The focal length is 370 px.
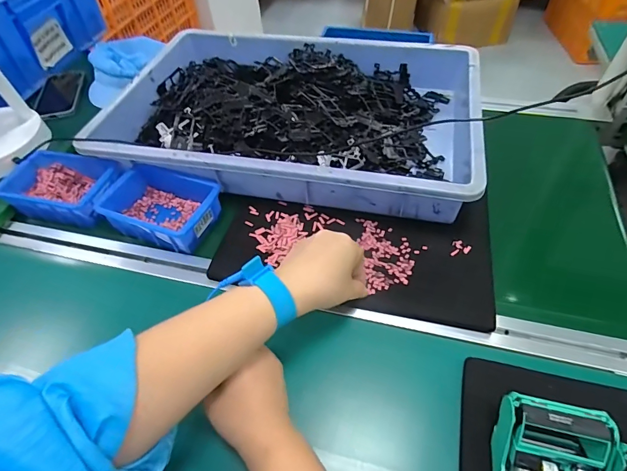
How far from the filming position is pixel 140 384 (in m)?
0.256

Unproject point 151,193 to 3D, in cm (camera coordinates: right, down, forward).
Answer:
(-24.1, -6.3, 55.2)

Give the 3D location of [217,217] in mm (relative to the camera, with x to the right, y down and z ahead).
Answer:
(-136, -25, 524)

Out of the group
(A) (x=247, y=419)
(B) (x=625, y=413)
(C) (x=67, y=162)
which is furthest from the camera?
(C) (x=67, y=162)

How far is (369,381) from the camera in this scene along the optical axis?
0.425m

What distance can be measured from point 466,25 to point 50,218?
6.743 ft

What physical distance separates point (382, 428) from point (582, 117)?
60.6cm

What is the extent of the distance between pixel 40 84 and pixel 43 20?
11.6 cm

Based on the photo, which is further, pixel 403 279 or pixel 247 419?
pixel 403 279

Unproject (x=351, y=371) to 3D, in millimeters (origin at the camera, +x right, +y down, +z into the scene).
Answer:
(44, 156, 426)

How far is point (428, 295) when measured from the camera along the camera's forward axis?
42.9cm

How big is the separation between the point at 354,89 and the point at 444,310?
1.231 feet

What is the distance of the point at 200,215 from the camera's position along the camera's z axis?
18.68 inches

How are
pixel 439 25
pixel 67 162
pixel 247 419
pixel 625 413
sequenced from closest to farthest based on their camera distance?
pixel 247 419, pixel 625 413, pixel 67 162, pixel 439 25

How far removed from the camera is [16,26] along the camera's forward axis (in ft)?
2.070

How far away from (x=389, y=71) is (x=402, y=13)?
1.564 m

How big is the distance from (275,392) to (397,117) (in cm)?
45.2

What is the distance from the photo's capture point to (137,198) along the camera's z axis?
54.0 cm

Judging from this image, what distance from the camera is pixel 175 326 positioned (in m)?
0.295

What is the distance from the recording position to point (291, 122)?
0.536m

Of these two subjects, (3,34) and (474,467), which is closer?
(474,467)

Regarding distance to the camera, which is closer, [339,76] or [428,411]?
[428,411]

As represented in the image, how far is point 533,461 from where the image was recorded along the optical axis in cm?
29.5
